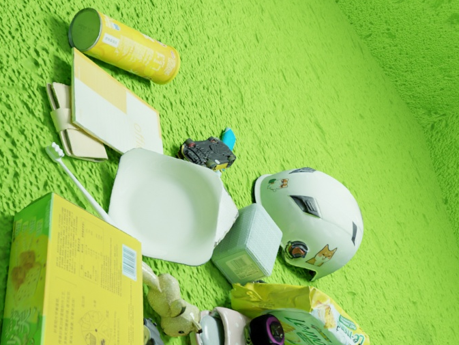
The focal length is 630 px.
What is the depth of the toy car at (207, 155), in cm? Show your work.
Opposite edges: (183, 142), (234, 161)
True size ~ 10.0 cm
Apparent size = sqrt((234 - 183)**2 + (161 - 142)**2) = 54 px
Distance from the camera = focal length * true size / apparent size = 630 * 10.0 / 54 = 116.7 cm
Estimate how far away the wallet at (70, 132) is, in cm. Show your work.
Opposite edges: (48, 83), (94, 161)
True size ~ 12.9 cm
Apparent size = sqrt((94 - 48)**2 + (161 - 83)**2) = 91 px
Distance from the camera = focal length * true size / apparent size = 630 * 12.9 / 91 = 89.3 cm
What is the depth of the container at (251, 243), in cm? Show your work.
Opposite edges: (271, 218), (229, 282)
True size ~ 13.3 cm
Apparent size = sqrt((271 - 229)**2 + (282 - 218)**2) = 77 px
Distance from the camera = focal length * true size / apparent size = 630 * 13.3 / 77 = 108.8 cm
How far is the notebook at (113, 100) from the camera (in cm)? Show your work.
Opposite edges: (71, 81), (163, 153)
True size ~ 18.0 cm
Apparent size = sqrt((163 - 71)**2 + (153 - 81)**2) = 117 px
Distance from the camera = focal length * true size / apparent size = 630 * 18.0 / 117 = 96.9 cm
